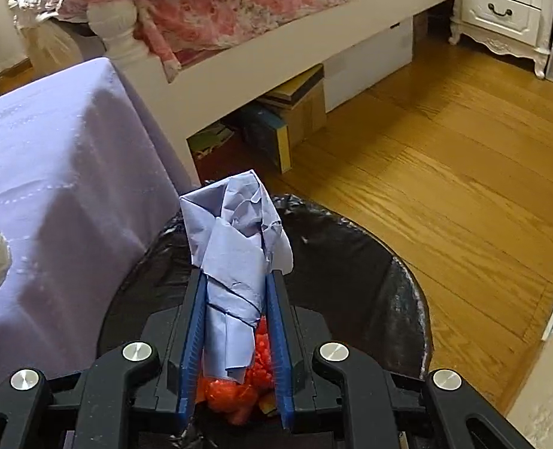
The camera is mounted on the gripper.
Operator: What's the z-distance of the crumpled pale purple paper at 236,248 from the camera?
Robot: Approximately 4.7 inches.
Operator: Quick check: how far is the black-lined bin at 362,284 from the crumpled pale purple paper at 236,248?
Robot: Approximately 8.9 inches.
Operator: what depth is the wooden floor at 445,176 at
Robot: Approximately 39.6 inches.
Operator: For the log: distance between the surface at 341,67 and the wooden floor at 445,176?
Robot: Approximately 19.7 inches.
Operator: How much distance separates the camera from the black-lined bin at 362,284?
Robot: Approximately 12.6 inches.
